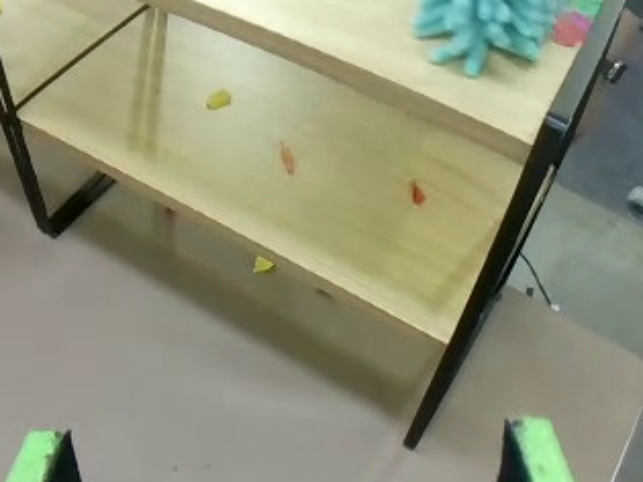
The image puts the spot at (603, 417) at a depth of 25 inches.
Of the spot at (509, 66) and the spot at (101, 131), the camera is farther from the spot at (101, 131).
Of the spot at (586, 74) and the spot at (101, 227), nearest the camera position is the spot at (586, 74).
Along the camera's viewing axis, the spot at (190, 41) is 25 inches out.
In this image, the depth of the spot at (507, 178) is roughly 22 inches.
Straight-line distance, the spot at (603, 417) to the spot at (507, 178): 10 inches.
